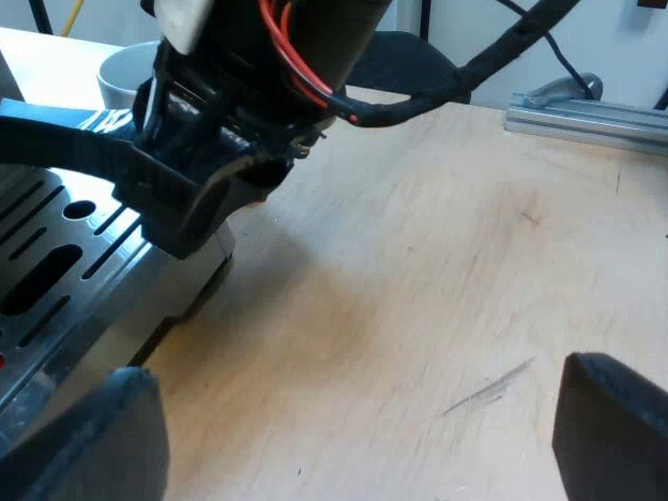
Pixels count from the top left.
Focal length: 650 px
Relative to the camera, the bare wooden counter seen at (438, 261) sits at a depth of 44 cm.
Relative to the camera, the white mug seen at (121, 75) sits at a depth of 47 cm.
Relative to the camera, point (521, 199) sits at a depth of 49 cm.
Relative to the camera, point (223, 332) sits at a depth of 39 cm.
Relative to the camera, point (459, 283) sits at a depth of 42 cm.
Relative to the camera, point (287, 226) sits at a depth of 47 cm.
